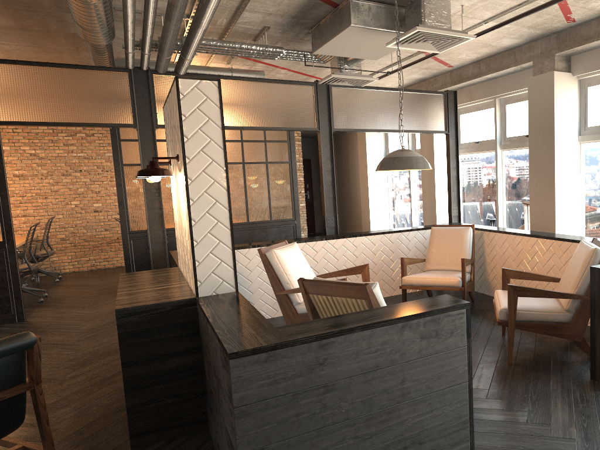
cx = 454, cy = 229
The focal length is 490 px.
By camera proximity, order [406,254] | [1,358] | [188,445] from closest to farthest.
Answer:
[1,358] → [188,445] → [406,254]

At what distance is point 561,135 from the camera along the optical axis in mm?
5872

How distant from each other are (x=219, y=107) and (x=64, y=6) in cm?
278

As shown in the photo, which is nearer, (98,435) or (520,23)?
(98,435)

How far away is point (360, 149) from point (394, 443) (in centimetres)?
895

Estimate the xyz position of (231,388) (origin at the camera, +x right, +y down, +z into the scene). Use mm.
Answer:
(-892, 637, 1956)

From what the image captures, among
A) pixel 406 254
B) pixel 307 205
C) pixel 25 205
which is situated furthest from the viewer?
pixel 307 205

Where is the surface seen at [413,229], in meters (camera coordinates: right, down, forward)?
(-0.53, 0.00, 6.28)

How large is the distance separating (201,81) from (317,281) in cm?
135

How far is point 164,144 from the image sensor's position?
625 centimetres

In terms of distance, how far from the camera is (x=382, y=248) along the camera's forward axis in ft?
19.9

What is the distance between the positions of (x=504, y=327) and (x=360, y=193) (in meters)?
8.01

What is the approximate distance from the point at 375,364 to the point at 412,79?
6654 millimetres

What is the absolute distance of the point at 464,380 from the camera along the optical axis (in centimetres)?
260

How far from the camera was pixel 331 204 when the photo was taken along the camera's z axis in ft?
21.1

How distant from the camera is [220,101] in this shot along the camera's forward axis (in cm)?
290

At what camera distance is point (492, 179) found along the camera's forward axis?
303 inches

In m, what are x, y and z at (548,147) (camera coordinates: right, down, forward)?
(1.14, -1.00, 5.91)

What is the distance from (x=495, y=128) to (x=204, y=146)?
5048 mm

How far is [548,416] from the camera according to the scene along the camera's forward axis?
300 centimetres

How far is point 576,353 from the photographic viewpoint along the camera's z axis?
4014mm

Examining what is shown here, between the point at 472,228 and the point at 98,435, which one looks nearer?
the point at 98,435

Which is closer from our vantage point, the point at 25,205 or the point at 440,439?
the point at 440,439
